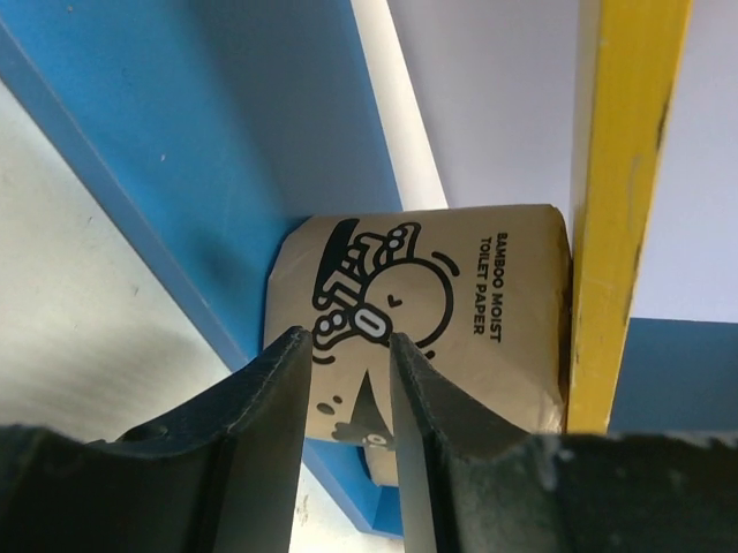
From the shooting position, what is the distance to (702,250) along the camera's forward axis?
1.846ft

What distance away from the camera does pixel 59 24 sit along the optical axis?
12.5 cm

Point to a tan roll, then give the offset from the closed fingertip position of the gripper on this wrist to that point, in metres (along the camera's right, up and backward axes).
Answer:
(457, 312), offset (0.041, 0.004, -0.050)

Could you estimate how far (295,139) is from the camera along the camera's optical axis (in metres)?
0.240

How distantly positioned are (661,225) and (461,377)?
0.460m

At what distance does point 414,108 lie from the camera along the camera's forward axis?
0.463 m

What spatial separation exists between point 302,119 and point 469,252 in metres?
0.108

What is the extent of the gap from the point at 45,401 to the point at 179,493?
112 millimetres

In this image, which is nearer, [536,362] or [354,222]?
[536,362]

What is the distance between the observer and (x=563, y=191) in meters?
0.545

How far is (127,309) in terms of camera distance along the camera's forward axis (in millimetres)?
160

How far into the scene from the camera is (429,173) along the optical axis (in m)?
0.524

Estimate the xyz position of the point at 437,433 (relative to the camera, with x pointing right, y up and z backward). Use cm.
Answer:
(1.0, -2.3, -7.1)

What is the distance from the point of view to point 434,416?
0.081 m

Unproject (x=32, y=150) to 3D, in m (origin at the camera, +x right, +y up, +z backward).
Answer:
(-0.088, 0.033, -0.130)

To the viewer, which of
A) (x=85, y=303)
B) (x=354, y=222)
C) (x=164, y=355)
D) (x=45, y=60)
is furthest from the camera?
(x=354, y=222)

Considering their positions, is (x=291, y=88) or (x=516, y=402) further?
(x=291, y=88)
